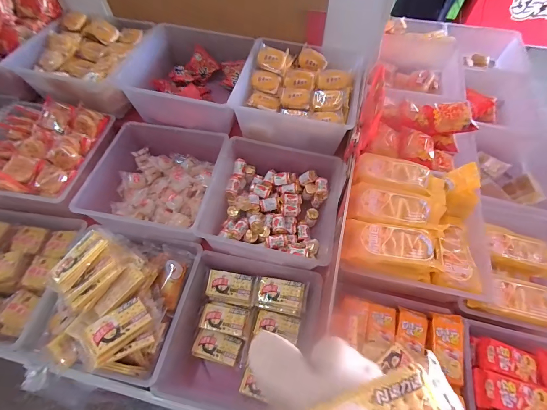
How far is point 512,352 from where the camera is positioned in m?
0.566

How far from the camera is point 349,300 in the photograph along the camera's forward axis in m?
0.617

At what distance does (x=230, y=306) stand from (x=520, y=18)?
239.0 cm

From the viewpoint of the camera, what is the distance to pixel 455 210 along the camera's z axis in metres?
0.658

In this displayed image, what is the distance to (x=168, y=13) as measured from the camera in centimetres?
95.2

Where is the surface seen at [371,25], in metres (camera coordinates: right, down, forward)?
(0.233, -0.427, 0.693)

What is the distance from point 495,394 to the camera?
0.502m

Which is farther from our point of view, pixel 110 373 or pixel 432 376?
pixel 110 373

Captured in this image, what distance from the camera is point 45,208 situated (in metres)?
0.830

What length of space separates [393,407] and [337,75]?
69.5 centimetres

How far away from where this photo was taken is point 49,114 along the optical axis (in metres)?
0.701

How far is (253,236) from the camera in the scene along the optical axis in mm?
703

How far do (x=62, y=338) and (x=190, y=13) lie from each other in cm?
102.5

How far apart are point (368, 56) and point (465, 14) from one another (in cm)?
161.4

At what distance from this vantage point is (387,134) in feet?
2.449

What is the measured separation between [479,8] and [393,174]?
1.849 m

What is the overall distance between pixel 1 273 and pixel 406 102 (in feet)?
3.519

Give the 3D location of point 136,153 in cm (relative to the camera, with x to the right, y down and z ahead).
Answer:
(-36.7, -13.7, 78.1)

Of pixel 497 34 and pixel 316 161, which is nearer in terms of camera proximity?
pixel 316 161

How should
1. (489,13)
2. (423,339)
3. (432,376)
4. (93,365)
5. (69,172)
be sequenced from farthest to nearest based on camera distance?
(489,13)
(69,172)
(423,339)
(93,365)
(432,376)

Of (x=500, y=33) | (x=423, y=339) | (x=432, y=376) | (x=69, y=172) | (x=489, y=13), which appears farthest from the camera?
(x=489, y=13)

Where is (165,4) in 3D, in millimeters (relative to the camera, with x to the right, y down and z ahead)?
(-343, -636, 923)
